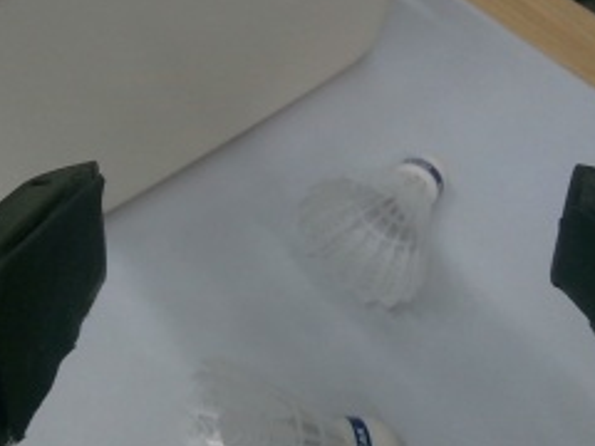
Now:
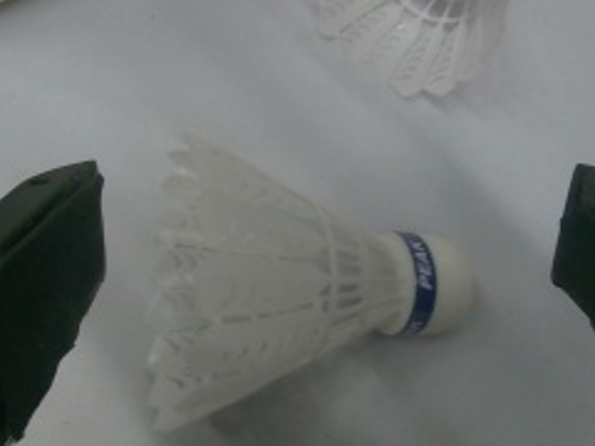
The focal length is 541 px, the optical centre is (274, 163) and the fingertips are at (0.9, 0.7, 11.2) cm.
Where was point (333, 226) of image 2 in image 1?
[303, 422]
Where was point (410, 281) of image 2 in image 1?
out of view
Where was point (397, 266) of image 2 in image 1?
out of view
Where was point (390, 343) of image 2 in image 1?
out of view
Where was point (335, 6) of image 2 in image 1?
[317, 231]
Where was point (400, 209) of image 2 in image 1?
[358, 391]
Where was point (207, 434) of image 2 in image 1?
out of view
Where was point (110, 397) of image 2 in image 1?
out of view
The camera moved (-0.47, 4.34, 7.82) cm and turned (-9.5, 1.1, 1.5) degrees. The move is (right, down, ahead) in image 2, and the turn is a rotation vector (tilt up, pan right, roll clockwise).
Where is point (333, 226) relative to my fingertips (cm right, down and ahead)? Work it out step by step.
Same point in image 1: (303, 422)
Lens distortion: small
With the camera's turn undone = (303, 422) rotated by (9.5, -1.1, -1.5) degrees = (296, 318)
Parallax in y = 318 - 226 = 92 px
Pixels from centre = 318 - 163 = 155 px
Depth = (focal length * move down - pixels from centre * move ahead) / parallax = (541 * 4.34 - 155 * 7.82) / 92 = (2347.94 - 1212.1) / 92 = 1135.84 / 92 = 12.3 cm
Right of the camera = (x - centre x) * depth / focal length = (333 - 274) * 12.3 / 541 = 1.3 cm
Down from the camera = (y - centre y) * depth / focal length = (226 - 163) * 12.3 / 541 = 1.4 cm
Offset = (right, down, depth) - fingertips = (1.3, 1.4, 12.3) - (0.9, 0.7, 11.2) = (0.4, 0.7, 1.1) cm
Between the fingers? maybe
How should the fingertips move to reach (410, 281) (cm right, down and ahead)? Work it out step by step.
Same point in image 1: out of view, so can't triangulate
Depth by eye: about 12.6 cm
Right of the camera = (x - centre x) * depth / focal length = (410 - 274) * 12.6 / 541 = 3.2 cm
Down from the camera = (y - centre y) * depth / focal length = (281 - 163) * 12.6 / 541 = 2.7 cm
Offset = (right, down, depth) - fingertips = (3.2, 2.7, 12.6) - (0.9, 0.7, 11.2) = (2.3, 2.0, 1.4) cm
Between the fingers? no
